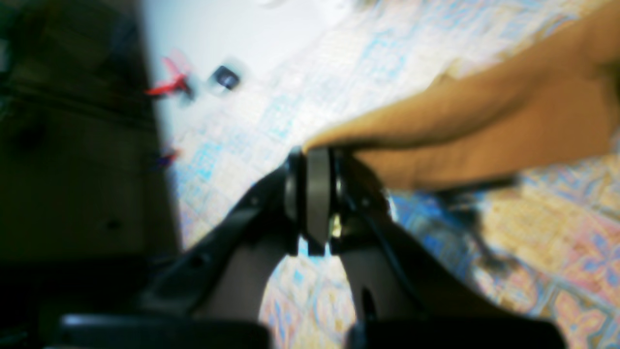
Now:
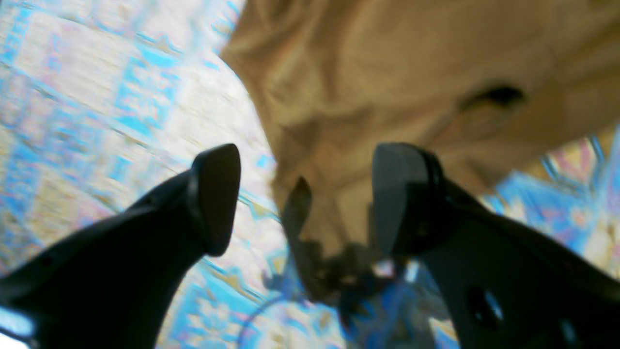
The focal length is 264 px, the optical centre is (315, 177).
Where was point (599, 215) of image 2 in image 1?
out of view
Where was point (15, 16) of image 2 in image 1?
[224, 158]
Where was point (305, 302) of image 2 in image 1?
out of view
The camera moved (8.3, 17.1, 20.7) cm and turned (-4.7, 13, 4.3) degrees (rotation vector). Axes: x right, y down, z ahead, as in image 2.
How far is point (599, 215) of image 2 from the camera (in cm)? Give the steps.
Match in image 1: out of view, so can't triangulate
Depth ≈ 16.2 cm
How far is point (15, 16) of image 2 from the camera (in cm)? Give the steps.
Match in image 1: (224, 158)
Lens distortion: too large to triangulate
Depth ≈ 39.3 cm
